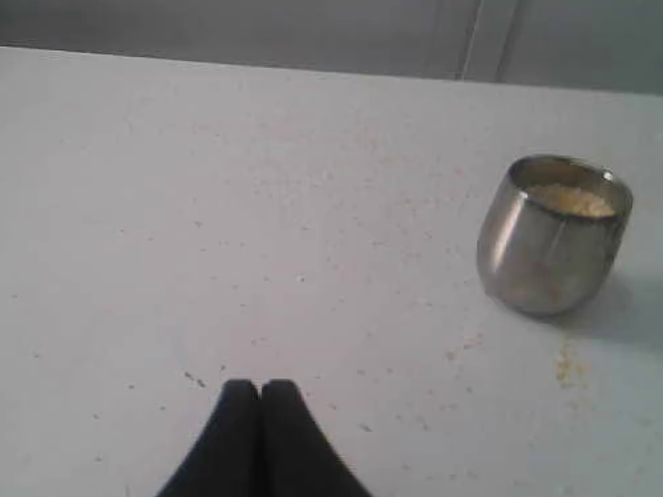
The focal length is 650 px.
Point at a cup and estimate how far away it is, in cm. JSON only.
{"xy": [553, 235], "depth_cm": 35.4}
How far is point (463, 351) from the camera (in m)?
0.362
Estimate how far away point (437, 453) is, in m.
0.305
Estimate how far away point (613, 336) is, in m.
0.380
